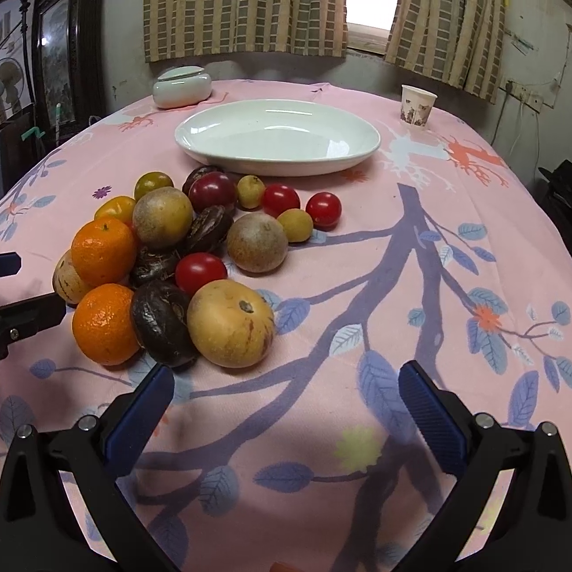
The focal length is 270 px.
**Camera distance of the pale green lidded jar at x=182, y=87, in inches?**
Approximately 16.7 in.

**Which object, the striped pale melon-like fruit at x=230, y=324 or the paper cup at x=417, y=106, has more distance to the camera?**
It would be the paper cup.

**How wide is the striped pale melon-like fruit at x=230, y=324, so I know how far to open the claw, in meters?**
0.044 m

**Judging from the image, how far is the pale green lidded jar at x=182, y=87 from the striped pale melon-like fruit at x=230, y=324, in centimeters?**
I get 57.1 cm.

